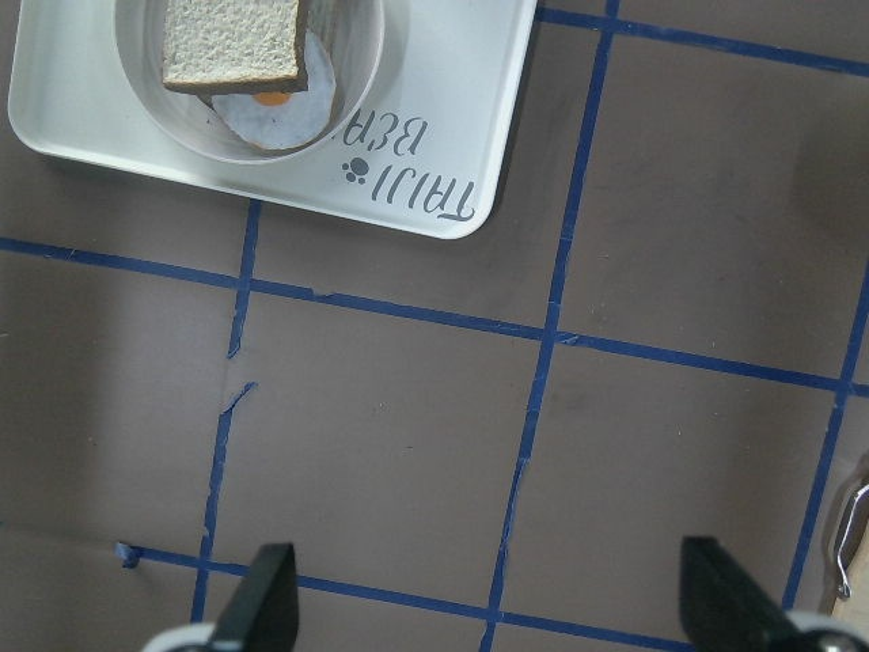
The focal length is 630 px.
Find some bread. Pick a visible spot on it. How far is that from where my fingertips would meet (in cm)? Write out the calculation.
Where the fingertips would meet: at (485, 557), depth ≈ 16.0 cm
Bread: at (224, 46), depth ≈ 41.0 cm
Forward = object depth − fingertip depth = 41.0 − 16.0 = 25.0 cm
Right of the fingertips ≈ -15.3 cm
Down from the fingertips ≈ -24.0 cm
Total distance = √(forward² + right² + down²) = √(25.0² + (-15.3)² + (-24.0)²) = 37.9 cm
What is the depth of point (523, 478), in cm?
51.0
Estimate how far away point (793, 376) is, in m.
0.497
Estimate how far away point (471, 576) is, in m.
0.519
